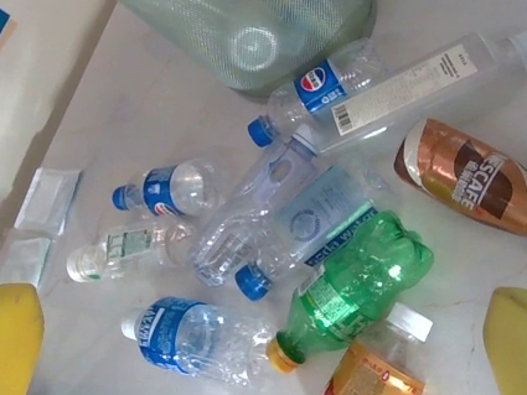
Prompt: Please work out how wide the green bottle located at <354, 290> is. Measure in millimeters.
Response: 54 mm

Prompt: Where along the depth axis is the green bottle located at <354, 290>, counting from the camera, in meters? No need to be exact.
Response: 0.37 m

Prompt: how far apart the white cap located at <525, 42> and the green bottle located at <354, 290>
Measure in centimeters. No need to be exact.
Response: 25 cm

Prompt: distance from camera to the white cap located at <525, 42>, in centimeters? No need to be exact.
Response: 40 cm

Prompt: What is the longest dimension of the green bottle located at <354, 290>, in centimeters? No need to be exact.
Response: 16 cm

